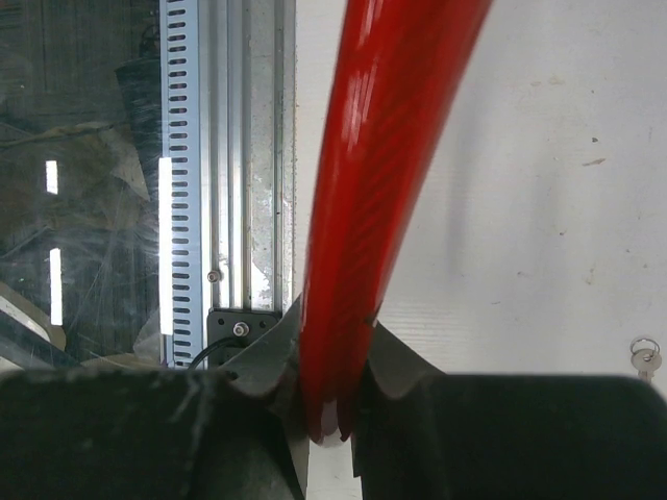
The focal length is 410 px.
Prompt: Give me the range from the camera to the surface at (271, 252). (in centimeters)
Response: 36cm

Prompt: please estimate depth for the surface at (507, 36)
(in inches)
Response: 12in

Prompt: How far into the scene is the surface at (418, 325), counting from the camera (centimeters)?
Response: 34cm

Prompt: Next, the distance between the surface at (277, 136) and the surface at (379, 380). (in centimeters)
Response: 31cm

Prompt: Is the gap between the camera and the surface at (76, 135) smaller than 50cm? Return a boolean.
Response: true

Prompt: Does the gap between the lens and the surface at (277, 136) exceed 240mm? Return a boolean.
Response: true

